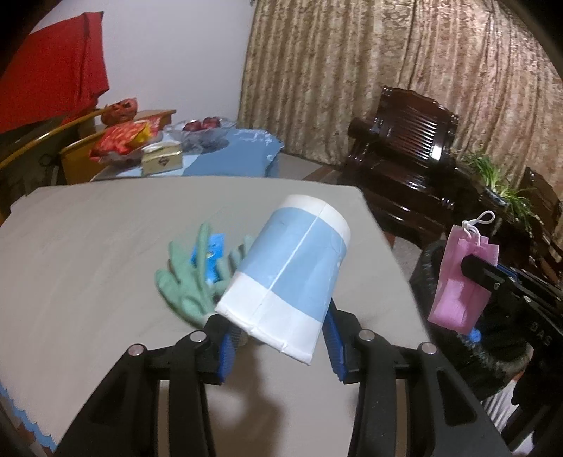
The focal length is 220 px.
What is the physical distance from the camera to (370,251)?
1.194 ft

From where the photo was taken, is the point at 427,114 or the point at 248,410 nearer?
the point at 248,410

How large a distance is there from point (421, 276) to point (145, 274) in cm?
42.5

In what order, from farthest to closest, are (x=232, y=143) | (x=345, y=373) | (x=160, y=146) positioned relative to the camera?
1. (x=232, y=143)
2. (x=160, y=146)
3. (x=345, y=373)

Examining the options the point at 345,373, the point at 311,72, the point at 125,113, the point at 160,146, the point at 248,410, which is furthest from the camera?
the point at 311,72

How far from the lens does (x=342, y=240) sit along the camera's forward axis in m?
0.107

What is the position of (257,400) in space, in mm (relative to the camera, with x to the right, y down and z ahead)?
(-24, 159, 169)

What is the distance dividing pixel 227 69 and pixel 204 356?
2.511 meters

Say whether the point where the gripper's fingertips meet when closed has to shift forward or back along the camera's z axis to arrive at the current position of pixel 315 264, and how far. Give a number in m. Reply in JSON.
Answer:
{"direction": "back", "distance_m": 0.036}

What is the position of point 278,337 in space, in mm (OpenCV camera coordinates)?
(-1, 37, 76)

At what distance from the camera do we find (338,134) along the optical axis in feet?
6.238

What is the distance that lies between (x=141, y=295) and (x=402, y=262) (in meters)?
1.220

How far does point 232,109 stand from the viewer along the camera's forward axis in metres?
2.104

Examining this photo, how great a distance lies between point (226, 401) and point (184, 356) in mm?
157

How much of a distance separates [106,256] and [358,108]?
2125 millimetres

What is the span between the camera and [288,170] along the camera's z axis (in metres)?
1.853

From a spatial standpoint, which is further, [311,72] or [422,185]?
[311,72]

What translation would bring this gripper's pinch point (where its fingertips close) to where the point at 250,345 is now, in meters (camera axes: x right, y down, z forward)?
(-0.034, 0.082, 0.085)

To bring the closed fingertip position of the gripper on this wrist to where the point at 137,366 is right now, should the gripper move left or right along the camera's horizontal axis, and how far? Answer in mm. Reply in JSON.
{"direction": "left", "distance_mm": 50}

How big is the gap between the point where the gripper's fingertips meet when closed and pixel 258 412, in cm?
13.7

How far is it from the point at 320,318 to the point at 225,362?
4.3 centimetres

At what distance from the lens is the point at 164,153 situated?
19.13 inches

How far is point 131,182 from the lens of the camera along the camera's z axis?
45.9cm

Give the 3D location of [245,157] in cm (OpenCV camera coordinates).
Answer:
(-11.4, -25.9, 64.1)

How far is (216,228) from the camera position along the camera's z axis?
360 mm

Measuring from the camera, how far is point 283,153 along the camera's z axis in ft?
7.350

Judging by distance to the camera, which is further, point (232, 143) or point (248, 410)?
point (232, 143)
